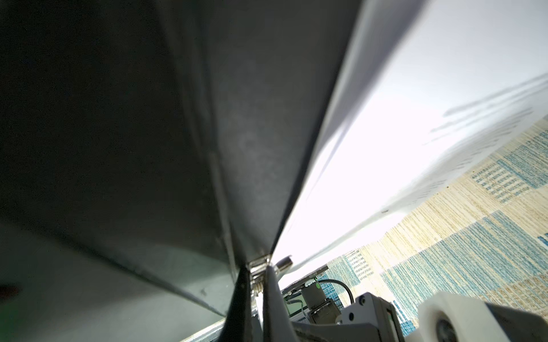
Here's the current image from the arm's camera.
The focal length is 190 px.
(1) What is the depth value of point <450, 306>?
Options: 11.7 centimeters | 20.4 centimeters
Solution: 11.7 centimeters
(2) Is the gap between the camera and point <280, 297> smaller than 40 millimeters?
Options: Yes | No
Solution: No
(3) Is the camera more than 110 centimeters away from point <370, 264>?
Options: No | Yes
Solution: No
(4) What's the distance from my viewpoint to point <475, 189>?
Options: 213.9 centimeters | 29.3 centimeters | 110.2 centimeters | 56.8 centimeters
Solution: 56.8 centimeters
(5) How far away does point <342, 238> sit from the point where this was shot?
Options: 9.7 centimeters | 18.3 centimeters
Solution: 18.3 centimeters
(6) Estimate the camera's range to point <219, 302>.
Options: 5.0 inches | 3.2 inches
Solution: 5.0 inches
